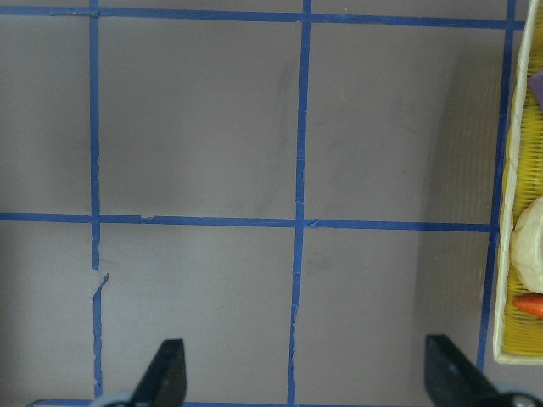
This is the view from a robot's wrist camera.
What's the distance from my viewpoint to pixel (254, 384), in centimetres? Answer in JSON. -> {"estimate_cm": 49.5}
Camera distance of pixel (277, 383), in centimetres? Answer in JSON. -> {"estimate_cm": 49.6}
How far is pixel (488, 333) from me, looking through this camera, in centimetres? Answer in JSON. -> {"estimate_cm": 49.1}
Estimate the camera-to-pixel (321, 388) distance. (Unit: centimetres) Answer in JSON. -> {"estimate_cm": 49.7}
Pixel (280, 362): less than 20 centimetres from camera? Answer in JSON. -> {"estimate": false}
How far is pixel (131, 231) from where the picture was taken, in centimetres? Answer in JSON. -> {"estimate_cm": 47.3}
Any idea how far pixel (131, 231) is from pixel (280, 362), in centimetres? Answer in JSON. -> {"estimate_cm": 24.5}
